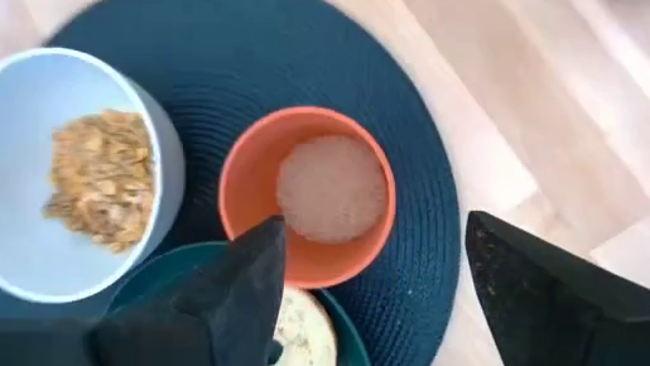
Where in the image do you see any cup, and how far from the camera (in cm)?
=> (307, 210), 27.8 centimetres
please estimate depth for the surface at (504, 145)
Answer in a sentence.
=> The surface at (504, 145) is at a depth of 25.9 centimetres.
